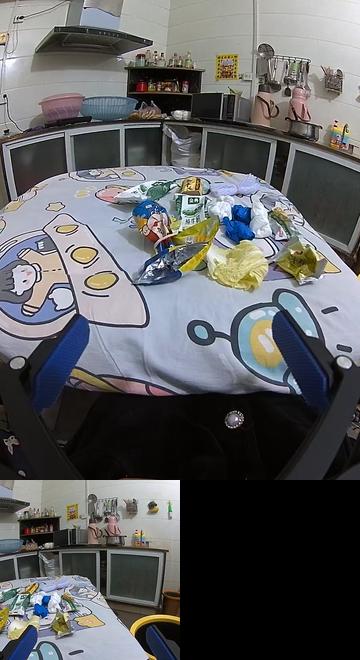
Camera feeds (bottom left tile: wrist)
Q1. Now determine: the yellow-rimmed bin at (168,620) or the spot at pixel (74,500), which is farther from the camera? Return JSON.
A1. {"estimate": "spot at pixel (74,500)"}

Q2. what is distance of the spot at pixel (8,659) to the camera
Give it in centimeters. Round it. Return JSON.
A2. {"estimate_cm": 6}

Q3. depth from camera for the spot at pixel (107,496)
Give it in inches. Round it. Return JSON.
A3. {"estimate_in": 76}

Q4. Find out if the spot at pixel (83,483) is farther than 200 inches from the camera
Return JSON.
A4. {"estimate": false}

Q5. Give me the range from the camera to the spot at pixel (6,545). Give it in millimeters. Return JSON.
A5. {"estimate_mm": 1621}

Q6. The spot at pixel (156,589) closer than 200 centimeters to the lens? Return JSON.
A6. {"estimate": true}

